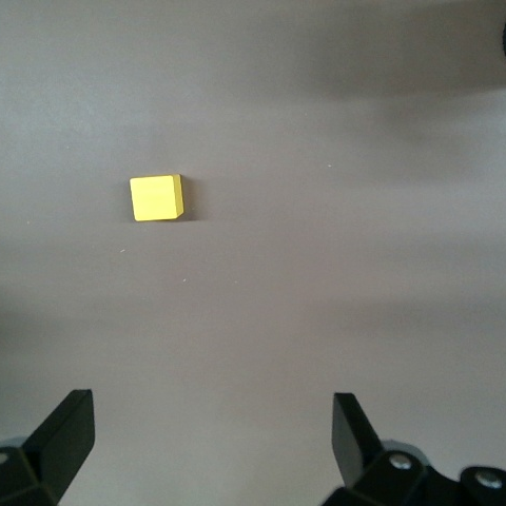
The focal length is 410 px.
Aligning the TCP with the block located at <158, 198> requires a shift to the left.
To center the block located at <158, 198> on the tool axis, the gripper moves 8.3 cm to the left and 8.8 cm up.
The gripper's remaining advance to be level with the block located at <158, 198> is 31.2 cm.
